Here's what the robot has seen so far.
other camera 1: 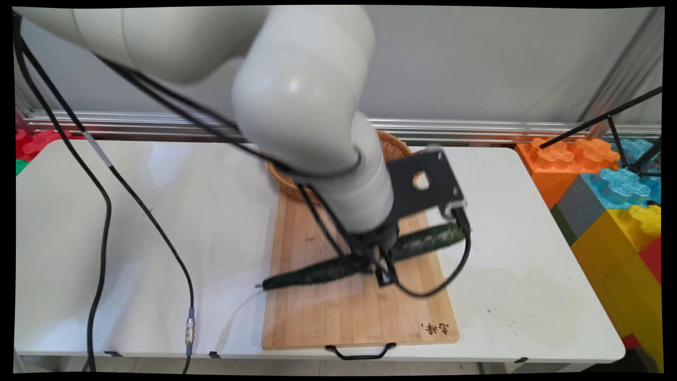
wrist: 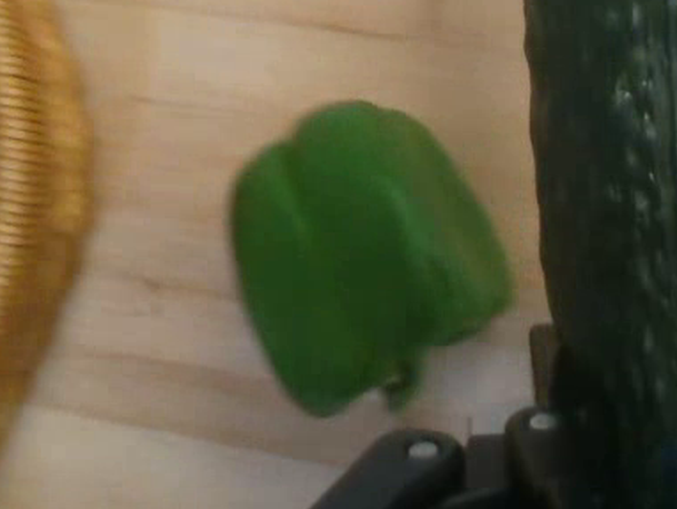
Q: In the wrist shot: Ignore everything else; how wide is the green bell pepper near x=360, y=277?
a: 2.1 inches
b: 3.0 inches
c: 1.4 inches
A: b
